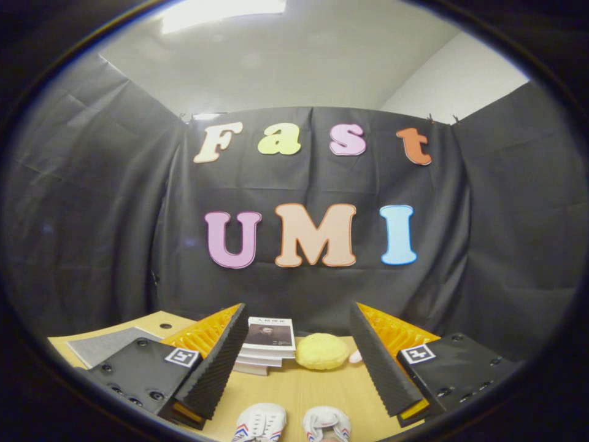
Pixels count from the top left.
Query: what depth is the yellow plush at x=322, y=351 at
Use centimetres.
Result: 45.8
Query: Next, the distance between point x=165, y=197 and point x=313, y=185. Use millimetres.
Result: 900
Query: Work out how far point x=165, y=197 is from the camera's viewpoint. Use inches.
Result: 41.8
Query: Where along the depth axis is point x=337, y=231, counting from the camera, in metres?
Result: 0.913
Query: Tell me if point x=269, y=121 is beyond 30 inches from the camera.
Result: Yes.
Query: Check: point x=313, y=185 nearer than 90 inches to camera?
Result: Yes.
